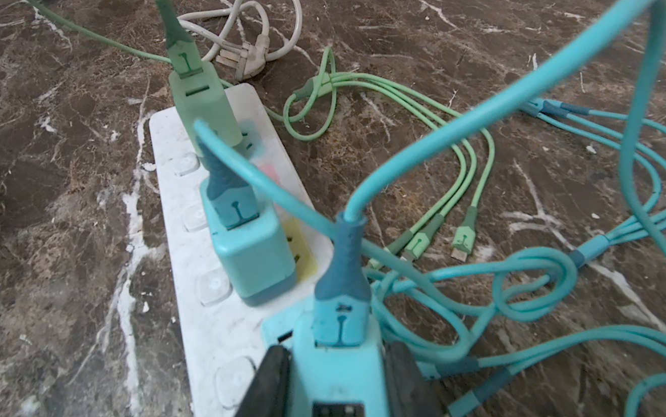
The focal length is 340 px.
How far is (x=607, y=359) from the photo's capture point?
0.168 m

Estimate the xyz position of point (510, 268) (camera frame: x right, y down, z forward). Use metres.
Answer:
(0.089, 0.027, 0.173)

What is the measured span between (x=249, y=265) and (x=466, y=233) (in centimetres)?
12.6

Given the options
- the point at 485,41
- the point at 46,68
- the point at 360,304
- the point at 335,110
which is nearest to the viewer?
the point at 360,304

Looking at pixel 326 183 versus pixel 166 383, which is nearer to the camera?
pixel 166 383

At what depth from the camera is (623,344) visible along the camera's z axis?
171 millimetres

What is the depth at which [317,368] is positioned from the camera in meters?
0.083

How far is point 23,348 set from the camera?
0.190 metres

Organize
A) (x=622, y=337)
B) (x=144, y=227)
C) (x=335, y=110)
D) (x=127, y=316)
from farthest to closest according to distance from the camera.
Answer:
(x=335, y=110) → (x=144, y=227) → (x=127, y=316) → (x=622, y=337)

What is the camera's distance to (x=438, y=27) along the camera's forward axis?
0.336m

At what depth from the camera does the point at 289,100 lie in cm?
24.3

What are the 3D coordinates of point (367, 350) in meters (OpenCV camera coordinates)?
(0.008, 0.031, 0.085)

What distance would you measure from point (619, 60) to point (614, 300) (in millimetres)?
228

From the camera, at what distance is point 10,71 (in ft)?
1.118

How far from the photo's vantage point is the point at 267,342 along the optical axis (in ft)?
0.484

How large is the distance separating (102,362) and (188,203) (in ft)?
0.277

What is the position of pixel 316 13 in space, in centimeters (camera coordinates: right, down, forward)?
(-1.9, -21.0, 36.9)

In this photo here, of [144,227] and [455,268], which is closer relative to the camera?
[455,268]

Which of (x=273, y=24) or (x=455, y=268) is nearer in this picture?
(x=455, y=268)

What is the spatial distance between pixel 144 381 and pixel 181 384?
0.062 ft

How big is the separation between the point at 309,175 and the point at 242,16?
24.5 cm

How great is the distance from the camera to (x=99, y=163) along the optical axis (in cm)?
26.1

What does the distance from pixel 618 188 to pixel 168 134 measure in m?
0.300
